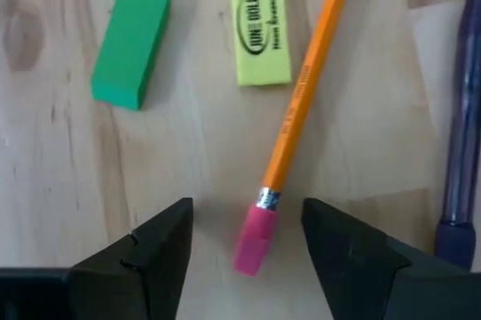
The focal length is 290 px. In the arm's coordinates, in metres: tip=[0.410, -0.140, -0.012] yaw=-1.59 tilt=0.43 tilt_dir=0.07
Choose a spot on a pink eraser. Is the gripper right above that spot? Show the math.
Pink eraser: at (257, 229)
Spot straight below the gripper: (254, 212)
Error right in the image: about 0.000 m
Error up in the image: about -0.005 m
Image right, in the arm's axes = (cos(yaw), sin(yaw)) = (cos(-1.59), sin(-1.59)) = (-0.019, -1.000)
Image up, in the arm's axes = (-sin(yaw), cos(yaw)) = (1.000, -0.019)
Move = error right * image right + error up * image up = 0.000 * (-0.019, -1.000) + (-0.005) * (1.000, -0.019) = (-0.005, 0.000) m
Goal = tip + move = (0.410, -0.140) + (-0.005, 0.000) = (0.405, -0.140) m
Length of the move = sqrt((-0.005)^2 + 0.000^2) = 0.005 m
Lined up (within 0.02 m)? 0.005 < 0.02, so yes
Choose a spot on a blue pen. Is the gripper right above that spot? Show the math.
Blue pen: at (479, 45)
Spot straight below the gripper: (254, 212)
Error right in the image: about 0.083 m
Error up in the image: about 0.062 m
Image right, in the arm's axes = (cos(yaw), sin(yaw)) = (cos(-1.59), sin(-1.59)) = (-0.019, -1.000)
Image up, in the arm's axes = (-sin(yaw), cos(yaw)) = (1.000, -0.019)
Move = error right * image right + error up * image up = 0.083 * (-0.019, -1.000) + 0.062 * (1.000, -0.019) = (0.060, -0.084) m
Goal = tip + move = (0.410, -0.140) + (0.060, -0.084) = (0.470, -0.224) m
Length of the move = sqrt(0.060^2 + (-0.084)^2) = 0.103 m
Lined up (within 0.02 m)? 0.103 >= 0.02, so no
